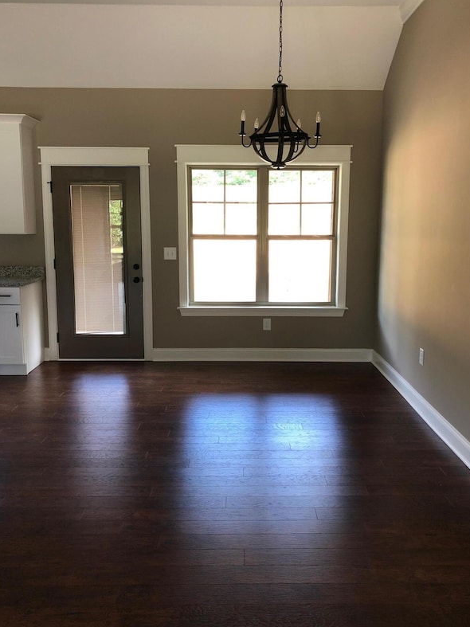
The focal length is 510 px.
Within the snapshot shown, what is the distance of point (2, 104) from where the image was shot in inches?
193

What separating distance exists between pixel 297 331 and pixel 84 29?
3.43 metres

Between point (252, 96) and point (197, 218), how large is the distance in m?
1.29

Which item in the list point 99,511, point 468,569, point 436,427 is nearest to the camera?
point 468,569

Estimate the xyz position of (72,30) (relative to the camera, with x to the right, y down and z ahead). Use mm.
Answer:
(-1406, -2441, 4386)

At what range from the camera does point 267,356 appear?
212 inches

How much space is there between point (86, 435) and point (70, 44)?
3.38 metres

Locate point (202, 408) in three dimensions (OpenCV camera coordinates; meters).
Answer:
(-0.25, 0.75, 4.05)

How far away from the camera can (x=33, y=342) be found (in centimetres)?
510

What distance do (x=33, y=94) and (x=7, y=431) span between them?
10.6 feet

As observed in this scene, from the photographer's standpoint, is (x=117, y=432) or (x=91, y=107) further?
(x=91, y=107)

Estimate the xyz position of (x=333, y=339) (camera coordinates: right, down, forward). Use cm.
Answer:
(104, 28, 539)

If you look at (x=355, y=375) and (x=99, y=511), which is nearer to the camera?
(x=99, y=511)

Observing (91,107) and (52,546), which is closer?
(52,546)

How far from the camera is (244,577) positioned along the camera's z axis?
7.05 feet

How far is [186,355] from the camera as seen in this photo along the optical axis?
5401mm

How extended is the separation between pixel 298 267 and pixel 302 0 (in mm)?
2396

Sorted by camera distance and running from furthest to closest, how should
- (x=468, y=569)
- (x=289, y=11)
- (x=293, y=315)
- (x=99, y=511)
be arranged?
(x=293, y=315) > (x=289, y=11) > (x=99, y=511) > (x=468, y=569)

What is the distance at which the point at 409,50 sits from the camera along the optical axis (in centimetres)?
419

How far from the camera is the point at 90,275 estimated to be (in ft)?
17.1

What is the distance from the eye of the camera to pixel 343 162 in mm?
5045

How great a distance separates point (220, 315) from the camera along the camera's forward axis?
5331 mm

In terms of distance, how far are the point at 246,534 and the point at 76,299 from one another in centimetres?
351
